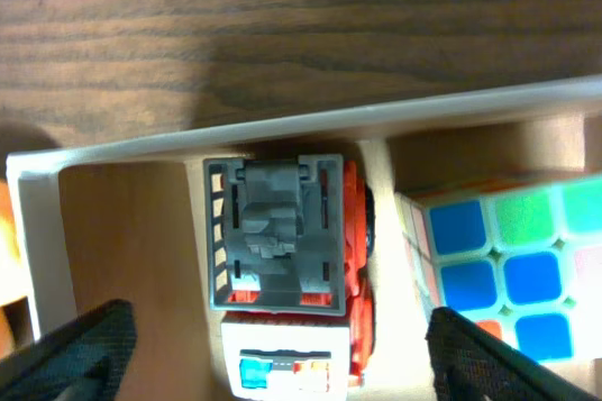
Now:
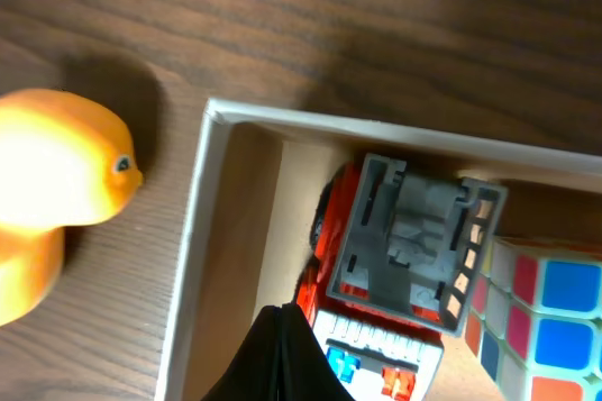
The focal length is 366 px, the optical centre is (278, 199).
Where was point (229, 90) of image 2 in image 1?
[119, 128]
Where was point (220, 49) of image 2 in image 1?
[100, 91]
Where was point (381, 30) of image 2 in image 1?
[242, 27]
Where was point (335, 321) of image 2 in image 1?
[246, 329]
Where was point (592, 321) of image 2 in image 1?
[488, 256]
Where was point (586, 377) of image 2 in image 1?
[501, 312]
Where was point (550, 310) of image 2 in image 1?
[446, 257]
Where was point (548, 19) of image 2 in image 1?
out of view
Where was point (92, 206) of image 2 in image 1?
[4, 282]
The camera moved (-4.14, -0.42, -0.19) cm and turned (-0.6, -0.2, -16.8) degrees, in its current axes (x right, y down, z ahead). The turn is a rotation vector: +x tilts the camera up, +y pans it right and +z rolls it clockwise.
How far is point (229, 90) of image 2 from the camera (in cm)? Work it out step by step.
In image 1: (119, 128)
Lens distortion: small
With the camera's turn undone = (119, 128) rotated by (0.6, 0.2, 16.8) degrees = (148, 81)
Disparity in x = 148 - 229 = -81 px
Pixels from centre = 148 - 278 = -130 px
Depth = (focal length * move right - pixels from centre * move ahead) / disparity = (366 * (-4.14) - (-130) * (-0.19)) / (-81) = (-1515.24 - 24.7) / (-81) = -1539.94 / (-81) = 19.0 cm
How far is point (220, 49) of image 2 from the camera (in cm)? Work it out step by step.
In image 1: (100, 91)
Lens distortion: small
With the camera's turn undone = (100, 91) rotated by (0.6, 0.2, 16.8) degrees = (140, 40)
Disparity in x = 140 - 220 = -80 px
Pixels from centre = 140 - 278 = -138 px
Depth = (focal length * move right - pixels from centre * move ahead) / disparity = (366 * (-4.14) - (-138) * (-0.19)) / (-80) = (-1515.24 - 26.22) / (-80) = -1541.46 / (-80) = 19.3 cm
